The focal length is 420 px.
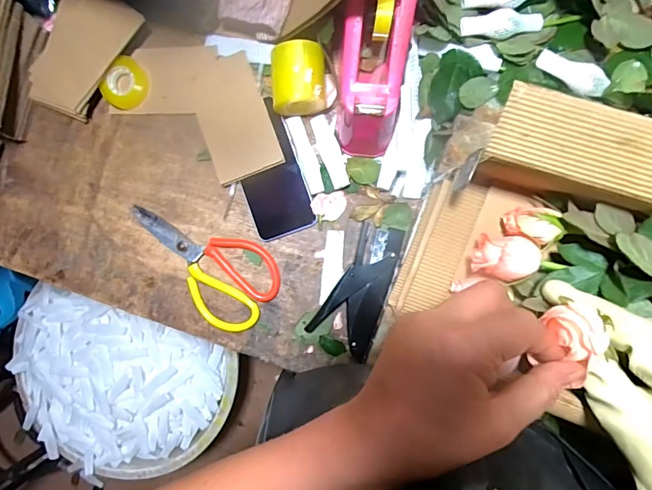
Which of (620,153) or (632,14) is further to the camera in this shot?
(632,14)

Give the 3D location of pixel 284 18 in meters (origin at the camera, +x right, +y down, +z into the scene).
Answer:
(-0.047, -0.250, 0.464)

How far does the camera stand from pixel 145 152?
0.505m

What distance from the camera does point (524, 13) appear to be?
485 millimetres

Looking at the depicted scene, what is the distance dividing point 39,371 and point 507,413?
1.071m

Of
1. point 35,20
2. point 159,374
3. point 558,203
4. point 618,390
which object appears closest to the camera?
point 618,390

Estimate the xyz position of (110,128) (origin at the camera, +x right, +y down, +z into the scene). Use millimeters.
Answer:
(-267, -144, 497)

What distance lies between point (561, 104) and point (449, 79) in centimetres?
19.1

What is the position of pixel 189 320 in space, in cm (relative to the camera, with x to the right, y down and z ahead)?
(-16.9, 9.4, 50.7)

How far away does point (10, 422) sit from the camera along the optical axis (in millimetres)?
1372

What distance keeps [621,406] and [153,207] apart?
47.8 cm

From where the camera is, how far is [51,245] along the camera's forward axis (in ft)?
1.642

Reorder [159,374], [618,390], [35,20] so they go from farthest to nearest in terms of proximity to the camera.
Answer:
[159,374]
[35,20]
[618,390]

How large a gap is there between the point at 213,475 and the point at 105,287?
31.8cm

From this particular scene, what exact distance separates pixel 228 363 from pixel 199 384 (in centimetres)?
9.2

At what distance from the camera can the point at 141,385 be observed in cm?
91.7

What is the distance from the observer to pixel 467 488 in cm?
27.2

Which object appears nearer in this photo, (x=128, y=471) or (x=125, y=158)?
(x=125, y=158)

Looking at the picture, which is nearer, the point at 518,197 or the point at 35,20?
the point at 518,197

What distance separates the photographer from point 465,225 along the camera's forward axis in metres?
0.380

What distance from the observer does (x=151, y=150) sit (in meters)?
0.506

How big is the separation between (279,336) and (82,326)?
2.218 feet

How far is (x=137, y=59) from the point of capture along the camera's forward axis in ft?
1.635
